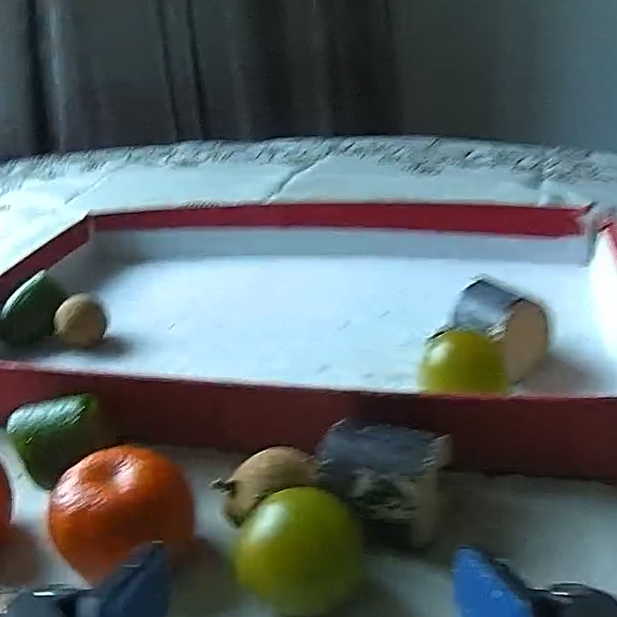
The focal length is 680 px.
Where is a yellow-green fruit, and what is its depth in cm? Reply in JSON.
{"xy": [301, 549], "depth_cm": 17.0}
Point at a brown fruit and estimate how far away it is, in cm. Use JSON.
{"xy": [271, 470], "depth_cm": 20.1}
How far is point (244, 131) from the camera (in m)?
1.081
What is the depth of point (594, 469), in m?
0.214
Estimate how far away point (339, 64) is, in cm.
125.2
